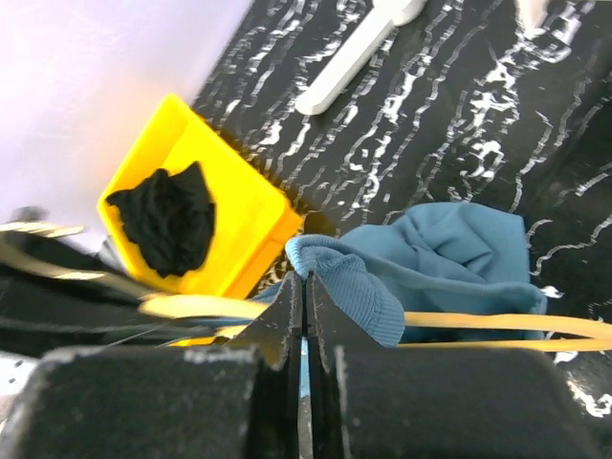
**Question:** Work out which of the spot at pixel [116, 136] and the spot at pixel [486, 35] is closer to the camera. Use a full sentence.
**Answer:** Out of the spot at pixel [116, 136] and the spot at pixel [486, 35], closest to the camera is the spot at pixel [486, 35].

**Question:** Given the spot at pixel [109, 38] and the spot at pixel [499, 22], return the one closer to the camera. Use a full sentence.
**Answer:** From the camera's viewpoint, the closer of the spot at pixel [109, 38] and the spot at pixel [499, 22] is the spot at pixel [499, 22].

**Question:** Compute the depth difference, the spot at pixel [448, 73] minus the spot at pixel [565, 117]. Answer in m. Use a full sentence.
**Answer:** Measured from the camera, the spot at pixel [448, 73] sits behind the spot at pixel [565, 117] by 0.078 metres.

